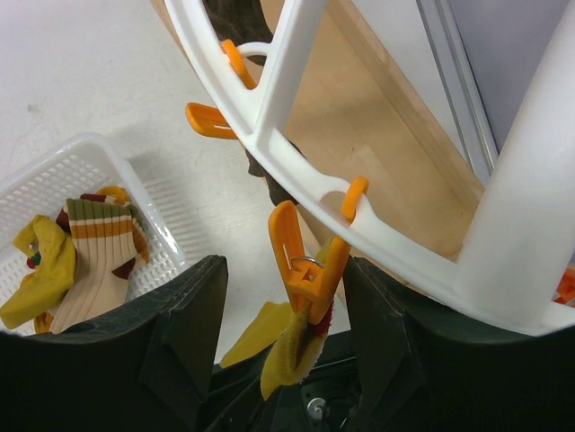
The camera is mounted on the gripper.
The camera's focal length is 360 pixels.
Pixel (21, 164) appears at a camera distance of 0.54 metres.
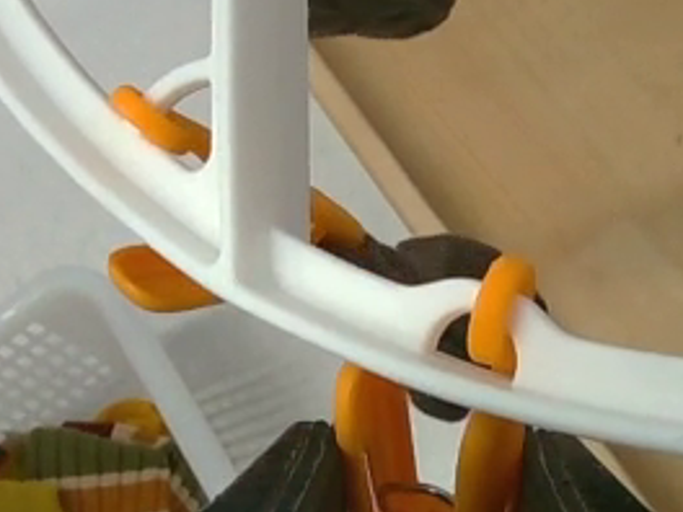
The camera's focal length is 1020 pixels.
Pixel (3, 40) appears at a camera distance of 0.14 metres.
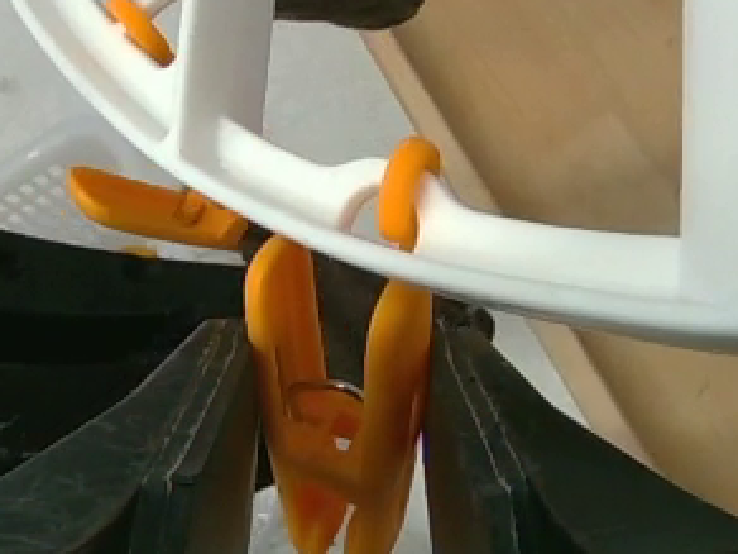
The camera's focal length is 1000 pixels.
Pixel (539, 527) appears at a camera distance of 0.08 metres.
